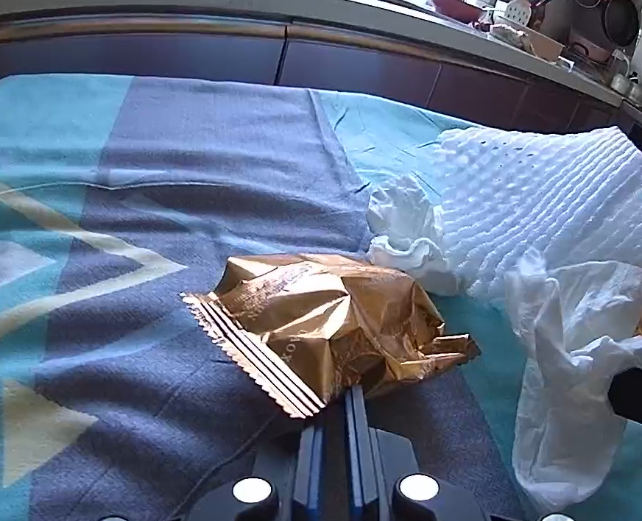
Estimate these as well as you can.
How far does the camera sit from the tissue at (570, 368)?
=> 0.129m.
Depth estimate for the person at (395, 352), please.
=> Person not found.
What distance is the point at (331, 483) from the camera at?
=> 0.128m.
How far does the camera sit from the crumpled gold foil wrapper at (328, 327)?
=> 0.122m.
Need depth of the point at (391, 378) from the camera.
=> 0.131m.
